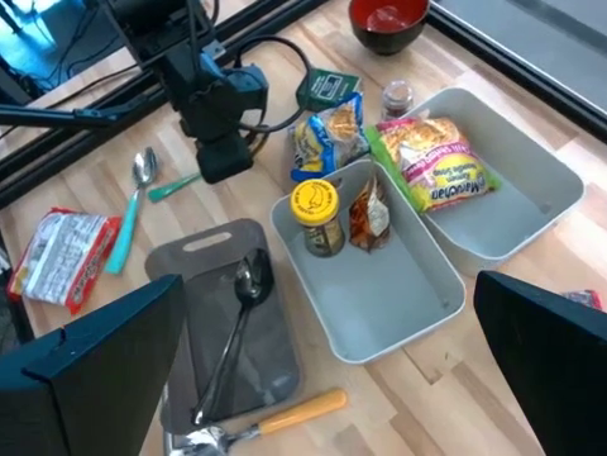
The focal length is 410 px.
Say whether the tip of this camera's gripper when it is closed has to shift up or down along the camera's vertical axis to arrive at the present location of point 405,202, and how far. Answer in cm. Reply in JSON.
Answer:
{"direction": "up", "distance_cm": 4.5}

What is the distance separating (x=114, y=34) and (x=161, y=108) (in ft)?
4.74

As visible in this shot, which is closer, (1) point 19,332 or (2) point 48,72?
(1) point 19,332

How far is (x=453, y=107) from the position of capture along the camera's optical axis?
0.50m

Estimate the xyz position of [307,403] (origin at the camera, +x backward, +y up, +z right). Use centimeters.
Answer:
(-43.3, -18.4, 0.5)

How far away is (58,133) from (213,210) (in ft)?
1.02

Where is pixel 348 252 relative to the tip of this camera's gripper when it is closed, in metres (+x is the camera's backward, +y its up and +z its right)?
(-0.393, -0.012, 0.044)

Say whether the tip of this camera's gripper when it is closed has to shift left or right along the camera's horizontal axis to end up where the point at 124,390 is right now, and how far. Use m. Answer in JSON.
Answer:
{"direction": "left", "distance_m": 0.043}

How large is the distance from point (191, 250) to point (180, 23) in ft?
0.79

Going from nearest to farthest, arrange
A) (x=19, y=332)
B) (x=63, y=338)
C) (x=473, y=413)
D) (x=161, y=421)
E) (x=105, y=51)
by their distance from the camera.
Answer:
(x=63, y=338), (x=473, y=413), (x=161, y=421), (x=19, y=332), (x=105, y=51)

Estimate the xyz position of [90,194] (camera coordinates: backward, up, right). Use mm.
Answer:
(-615, 50, -320)

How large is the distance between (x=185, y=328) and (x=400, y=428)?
0.27 m

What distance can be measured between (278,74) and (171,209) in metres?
0.28

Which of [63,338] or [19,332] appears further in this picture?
[19,332]

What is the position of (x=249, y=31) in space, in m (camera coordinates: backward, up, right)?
(-0.698, 0.336, -0.092)

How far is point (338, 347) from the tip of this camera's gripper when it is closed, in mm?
354

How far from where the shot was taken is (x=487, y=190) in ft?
1.64

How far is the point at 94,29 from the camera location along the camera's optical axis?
1869 millimetres

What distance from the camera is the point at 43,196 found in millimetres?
630

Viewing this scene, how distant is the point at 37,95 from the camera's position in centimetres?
157.8

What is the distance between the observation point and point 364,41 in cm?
59.8

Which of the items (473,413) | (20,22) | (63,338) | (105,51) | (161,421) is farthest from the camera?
(20,22)

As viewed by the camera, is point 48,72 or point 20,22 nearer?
point 48,72

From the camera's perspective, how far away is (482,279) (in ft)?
0.35

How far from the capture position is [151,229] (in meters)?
0.57

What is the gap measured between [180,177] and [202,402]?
1.014ft

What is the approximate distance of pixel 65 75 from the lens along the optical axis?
1.77m
